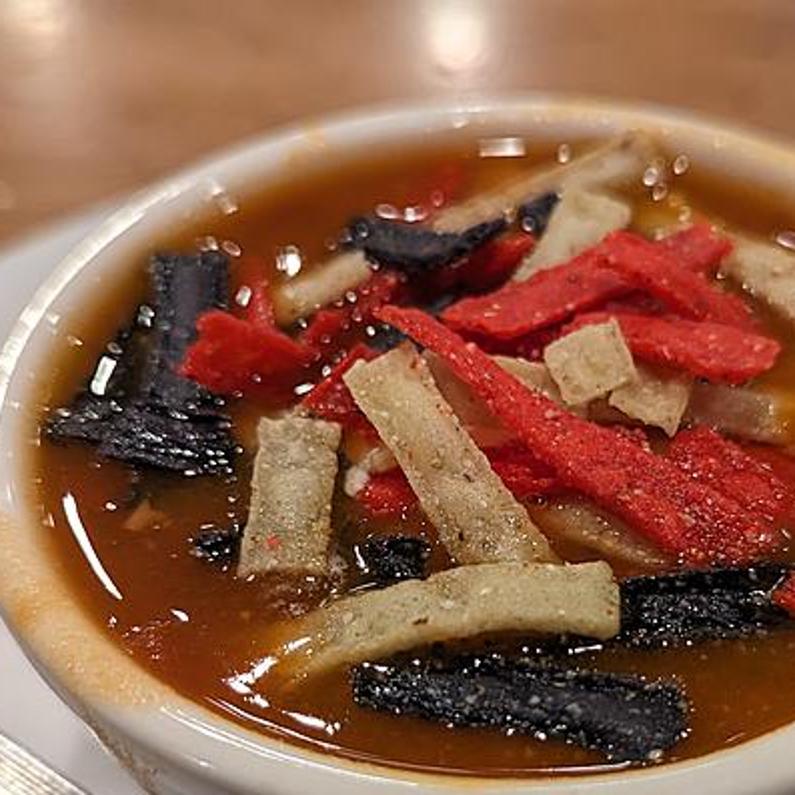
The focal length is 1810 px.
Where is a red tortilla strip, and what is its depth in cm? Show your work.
Position in the image: (601, 457)
Endpoints: (381, 309), (753, 557)
Span in pixels = √((753 - 381)² + (557 - 309)²) = 447 px
True span ≈ 4.3 cm
Distance = focal length · true span / span in pixels = 1810 · 4.3 / 447 = 17.4 cm
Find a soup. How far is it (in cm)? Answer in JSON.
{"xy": [513, 455], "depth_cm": 17.9}
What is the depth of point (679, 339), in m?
0.186
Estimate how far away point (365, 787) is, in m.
0.150
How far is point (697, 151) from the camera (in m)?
0.221
